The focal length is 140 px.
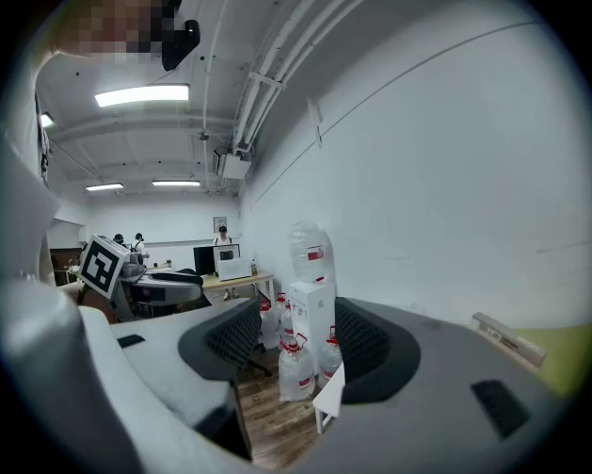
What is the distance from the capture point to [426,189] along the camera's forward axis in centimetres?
40.8

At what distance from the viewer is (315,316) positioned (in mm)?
840

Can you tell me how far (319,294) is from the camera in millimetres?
864

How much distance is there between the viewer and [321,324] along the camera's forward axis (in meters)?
0.857
